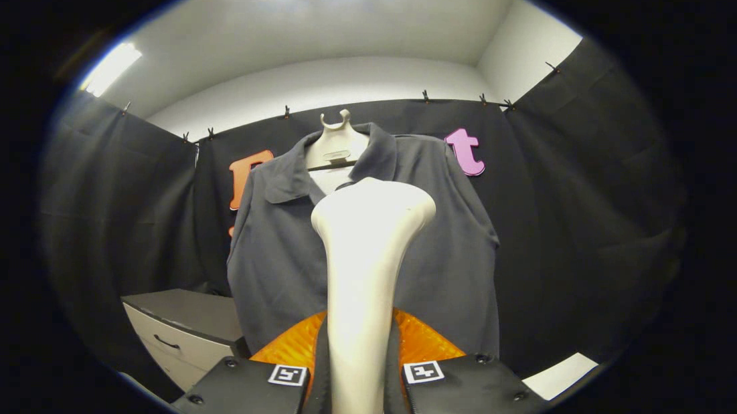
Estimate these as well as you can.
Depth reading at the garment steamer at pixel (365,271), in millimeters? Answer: 115 mm
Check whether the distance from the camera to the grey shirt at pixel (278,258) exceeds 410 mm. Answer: No
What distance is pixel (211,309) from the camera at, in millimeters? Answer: 402 mm
